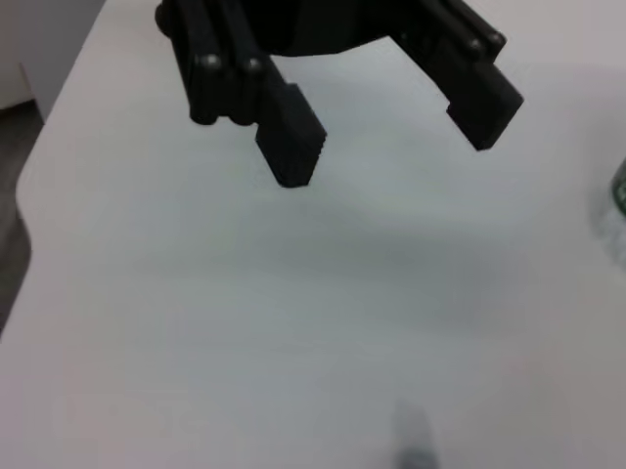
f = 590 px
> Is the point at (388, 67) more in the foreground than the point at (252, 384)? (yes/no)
no
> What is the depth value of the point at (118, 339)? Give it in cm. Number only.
26.0
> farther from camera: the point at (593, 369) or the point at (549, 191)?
point at (549, 191)
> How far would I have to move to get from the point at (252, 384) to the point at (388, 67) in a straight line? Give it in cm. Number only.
24.9
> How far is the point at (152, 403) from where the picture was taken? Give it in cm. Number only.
24.2
